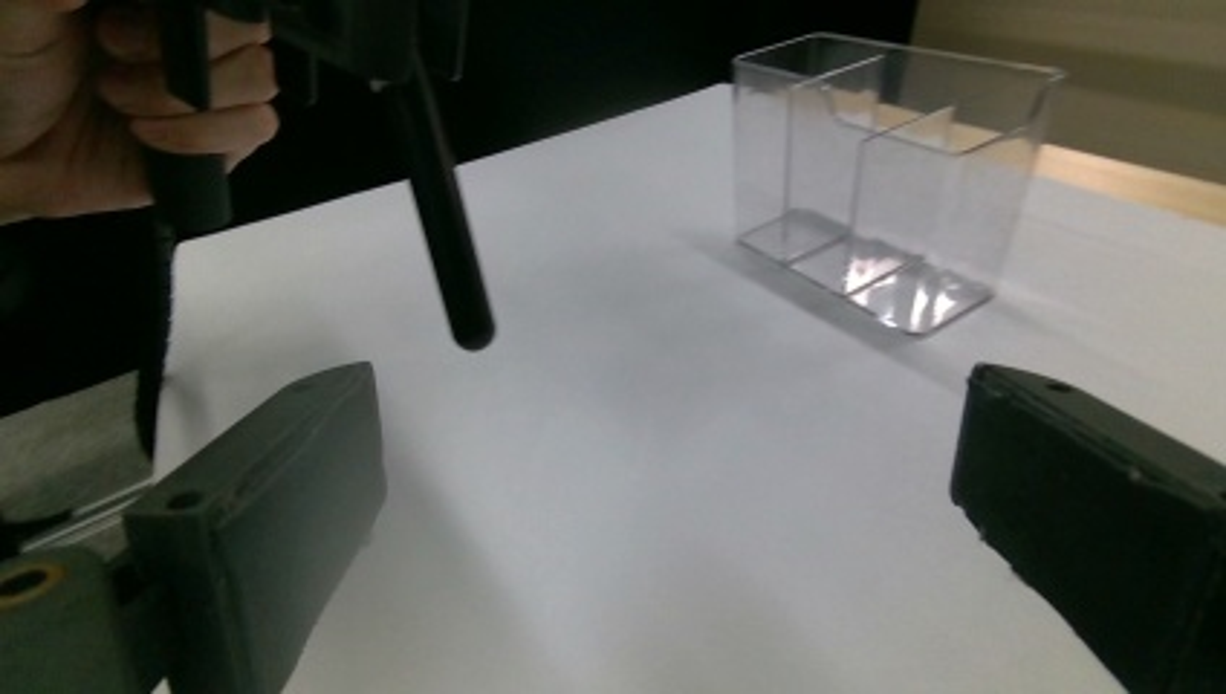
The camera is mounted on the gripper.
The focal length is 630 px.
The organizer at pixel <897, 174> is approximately 5 inches in width.
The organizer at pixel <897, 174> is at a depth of 10 inches.
